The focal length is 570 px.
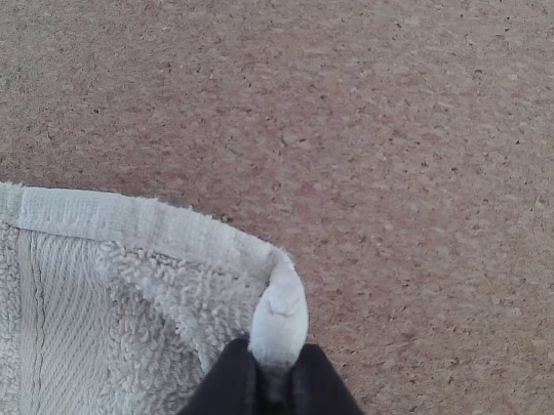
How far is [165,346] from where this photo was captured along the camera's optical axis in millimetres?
108

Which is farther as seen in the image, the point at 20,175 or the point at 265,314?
the point at 20,175

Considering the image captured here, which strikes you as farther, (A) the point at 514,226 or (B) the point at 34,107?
(B) the point at 34,107

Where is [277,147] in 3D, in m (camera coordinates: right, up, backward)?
(0.000, 0.012, -0.111)

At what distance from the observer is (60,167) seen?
12.1 cm

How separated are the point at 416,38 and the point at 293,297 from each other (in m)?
0.057

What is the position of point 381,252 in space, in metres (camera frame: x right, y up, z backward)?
(0.019, -0.008, -0.104)

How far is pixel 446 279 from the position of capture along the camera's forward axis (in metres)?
0.101

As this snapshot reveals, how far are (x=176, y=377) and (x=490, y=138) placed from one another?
0.255 ft

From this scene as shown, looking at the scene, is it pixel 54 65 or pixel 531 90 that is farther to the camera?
pixel 54 65

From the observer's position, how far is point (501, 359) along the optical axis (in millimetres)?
97

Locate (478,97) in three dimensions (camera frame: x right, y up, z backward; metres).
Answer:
(0.039, 0.022, -0.103)

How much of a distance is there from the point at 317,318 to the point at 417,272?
0.021m

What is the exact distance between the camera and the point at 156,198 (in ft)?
0.377

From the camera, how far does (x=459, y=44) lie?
105 mm

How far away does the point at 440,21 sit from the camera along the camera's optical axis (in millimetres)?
106

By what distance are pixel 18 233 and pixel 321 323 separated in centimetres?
7.1

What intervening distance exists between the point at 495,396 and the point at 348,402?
4.6cm

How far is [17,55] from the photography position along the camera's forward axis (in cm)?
12.9

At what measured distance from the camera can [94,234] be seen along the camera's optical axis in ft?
0.370

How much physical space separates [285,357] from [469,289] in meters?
0.037
